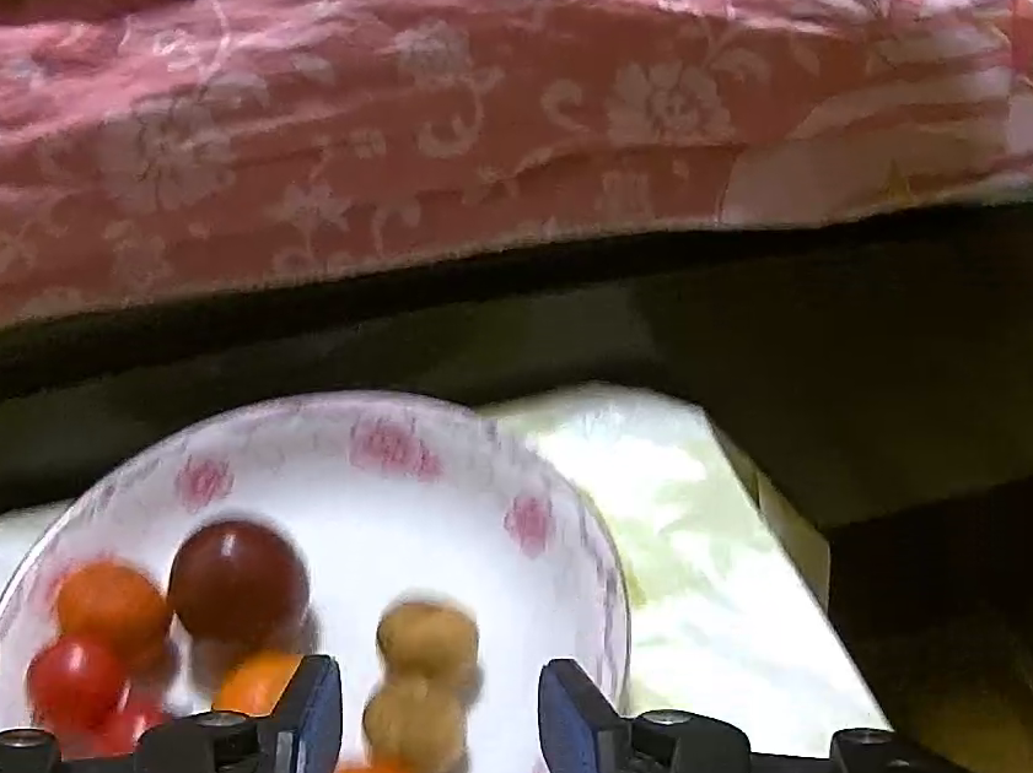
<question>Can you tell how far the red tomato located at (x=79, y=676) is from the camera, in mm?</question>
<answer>225 mm</answer>
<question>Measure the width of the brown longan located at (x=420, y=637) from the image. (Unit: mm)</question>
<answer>26 mm</answer>
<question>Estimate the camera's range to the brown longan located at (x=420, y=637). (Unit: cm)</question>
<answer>23.0 cm</answer>
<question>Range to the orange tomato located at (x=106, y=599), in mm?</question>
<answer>247 mm</answer>
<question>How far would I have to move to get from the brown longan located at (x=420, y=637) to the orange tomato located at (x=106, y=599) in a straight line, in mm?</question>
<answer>92 mm</answer>
